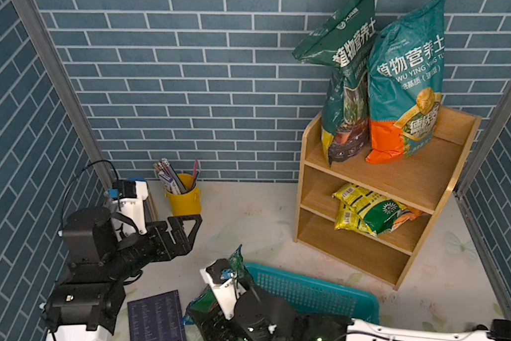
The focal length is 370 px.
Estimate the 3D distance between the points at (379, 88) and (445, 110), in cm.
22.0
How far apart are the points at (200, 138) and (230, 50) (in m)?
0.296
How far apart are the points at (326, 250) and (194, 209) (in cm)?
41.7
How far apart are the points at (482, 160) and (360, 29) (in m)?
0.706
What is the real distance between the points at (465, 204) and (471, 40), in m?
0.558
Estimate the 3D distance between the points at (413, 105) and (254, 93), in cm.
44.4
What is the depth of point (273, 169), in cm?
121.9
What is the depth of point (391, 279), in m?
0.990
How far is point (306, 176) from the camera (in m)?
0.882
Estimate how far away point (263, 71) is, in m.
0.952
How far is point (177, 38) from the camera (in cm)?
89.1
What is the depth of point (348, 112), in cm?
71.9
